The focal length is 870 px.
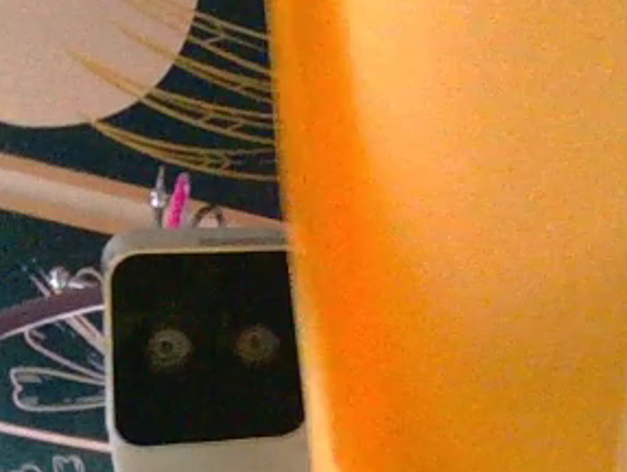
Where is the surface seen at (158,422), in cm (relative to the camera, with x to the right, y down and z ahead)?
(-3.3, 3.9, 18.0)

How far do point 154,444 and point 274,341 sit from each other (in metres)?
0.03

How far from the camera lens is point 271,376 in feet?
0.60

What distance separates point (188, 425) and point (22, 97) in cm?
57.5

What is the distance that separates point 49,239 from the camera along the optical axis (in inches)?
27.79

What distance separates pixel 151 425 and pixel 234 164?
0.54 metres

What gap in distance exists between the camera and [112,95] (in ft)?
2.31

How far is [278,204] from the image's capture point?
72.2cm

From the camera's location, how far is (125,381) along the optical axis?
0.583ft

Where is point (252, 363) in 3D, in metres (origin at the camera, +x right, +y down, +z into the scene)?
(-0.013, 0.027, 0.182)

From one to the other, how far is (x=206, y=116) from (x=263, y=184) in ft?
0.23

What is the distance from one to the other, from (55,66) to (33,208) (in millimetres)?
114

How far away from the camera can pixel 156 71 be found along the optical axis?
70.4 centimetres

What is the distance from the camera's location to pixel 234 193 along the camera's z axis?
0.72 m

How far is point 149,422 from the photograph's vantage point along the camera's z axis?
18.0cm

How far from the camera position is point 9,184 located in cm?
70.1

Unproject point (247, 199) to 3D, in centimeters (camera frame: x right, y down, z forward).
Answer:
(-5.4, -2.9, 71.7)
